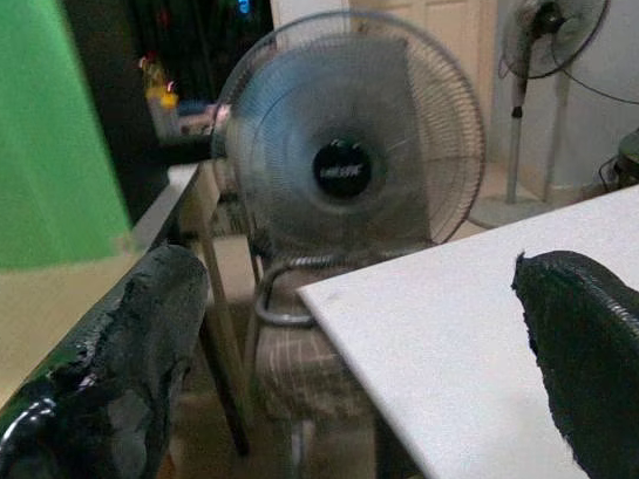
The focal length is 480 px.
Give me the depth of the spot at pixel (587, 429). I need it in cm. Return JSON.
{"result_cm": 7.7}
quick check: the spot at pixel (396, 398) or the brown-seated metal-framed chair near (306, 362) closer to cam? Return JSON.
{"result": "spot at pixel (396, 398)"}
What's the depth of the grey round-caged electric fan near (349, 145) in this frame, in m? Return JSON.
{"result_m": 0.711}
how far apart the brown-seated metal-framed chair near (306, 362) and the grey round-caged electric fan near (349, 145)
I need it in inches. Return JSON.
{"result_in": 13.7}
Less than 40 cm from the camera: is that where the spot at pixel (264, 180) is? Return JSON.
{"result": false}
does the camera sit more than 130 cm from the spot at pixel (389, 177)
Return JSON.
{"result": false}
